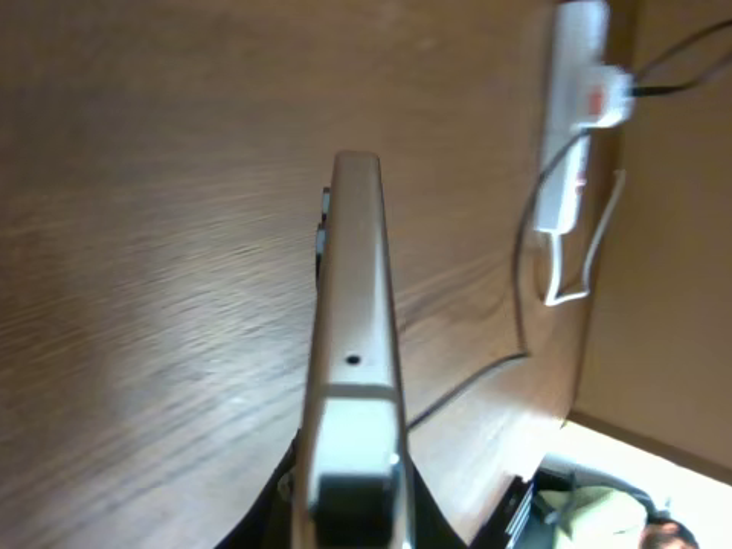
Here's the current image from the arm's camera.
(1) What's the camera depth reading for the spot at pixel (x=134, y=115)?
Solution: 144 millimetres.
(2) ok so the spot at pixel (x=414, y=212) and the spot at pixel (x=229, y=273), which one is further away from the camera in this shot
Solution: The spot at pixel (x=414, y=212).
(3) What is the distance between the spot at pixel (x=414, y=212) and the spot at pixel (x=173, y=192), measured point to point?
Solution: 157 millimetres.
